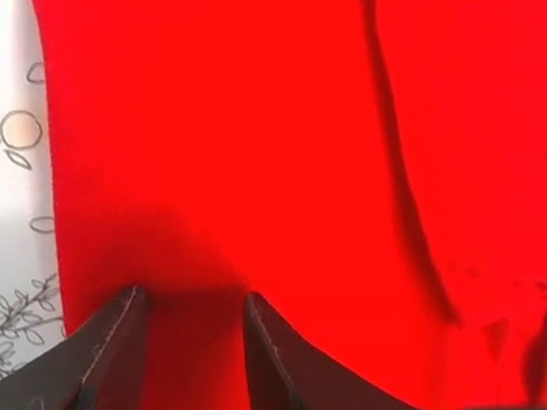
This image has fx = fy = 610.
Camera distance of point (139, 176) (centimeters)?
about 13.8 centimeters
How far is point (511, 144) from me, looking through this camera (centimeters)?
about 16.0 centimeters
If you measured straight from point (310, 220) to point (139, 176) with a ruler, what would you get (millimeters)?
about 45 millimeters
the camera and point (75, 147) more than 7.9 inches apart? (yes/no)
no
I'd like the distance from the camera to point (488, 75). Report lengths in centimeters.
about 15.6 centimeters
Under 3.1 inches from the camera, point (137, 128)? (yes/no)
no
